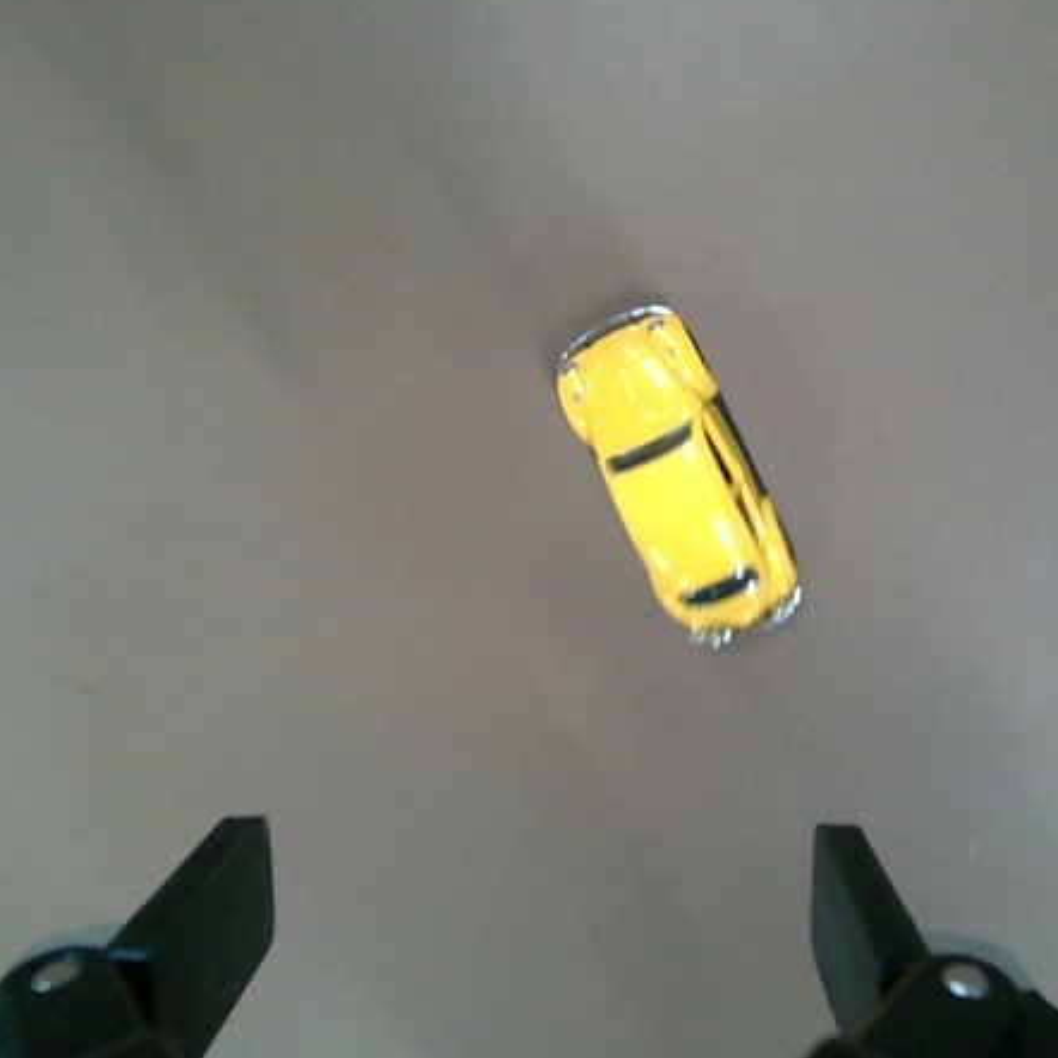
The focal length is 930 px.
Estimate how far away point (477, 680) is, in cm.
34.7
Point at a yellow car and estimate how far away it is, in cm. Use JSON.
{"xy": [640, 396], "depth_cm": 28.6}
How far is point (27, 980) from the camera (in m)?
0.103
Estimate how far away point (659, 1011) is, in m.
0.369
